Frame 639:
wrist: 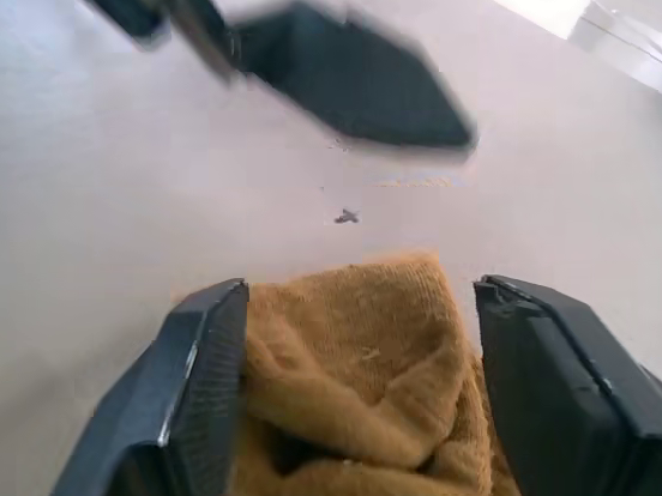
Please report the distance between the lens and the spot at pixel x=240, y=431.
9.7 cm.
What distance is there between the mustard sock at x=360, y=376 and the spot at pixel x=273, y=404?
2.3 cm.
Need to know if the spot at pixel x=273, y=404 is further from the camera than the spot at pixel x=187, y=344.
Yes.
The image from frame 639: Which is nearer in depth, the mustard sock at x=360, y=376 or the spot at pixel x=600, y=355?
The spot at pixel x=600, y=355.
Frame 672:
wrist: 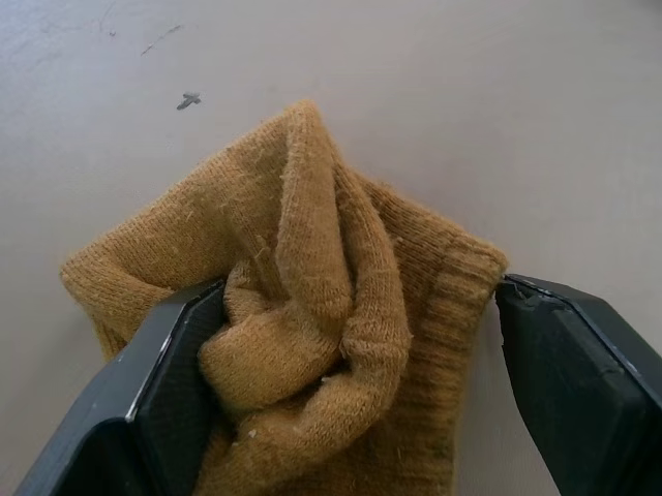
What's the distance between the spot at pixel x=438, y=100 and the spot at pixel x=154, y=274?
10.7 cm.
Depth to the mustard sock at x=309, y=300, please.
7.6 cm.
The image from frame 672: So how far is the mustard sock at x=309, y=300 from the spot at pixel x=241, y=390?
2.0 cm.
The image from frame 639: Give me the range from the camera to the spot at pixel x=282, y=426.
9.6 cm.
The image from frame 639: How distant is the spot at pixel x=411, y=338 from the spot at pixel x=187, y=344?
6.1 cm.
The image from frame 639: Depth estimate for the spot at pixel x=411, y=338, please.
11.5 cm.
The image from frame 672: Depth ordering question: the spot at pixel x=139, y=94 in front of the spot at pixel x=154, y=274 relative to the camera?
No.
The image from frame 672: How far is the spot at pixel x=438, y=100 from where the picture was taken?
14.0 cm.
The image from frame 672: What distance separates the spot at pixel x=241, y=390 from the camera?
7.3 cm.
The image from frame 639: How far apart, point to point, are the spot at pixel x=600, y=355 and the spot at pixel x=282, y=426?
6.0 cm.
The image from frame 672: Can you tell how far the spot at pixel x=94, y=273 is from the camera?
9.2 cm.
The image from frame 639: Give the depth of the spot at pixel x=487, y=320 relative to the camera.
9.3 cm.
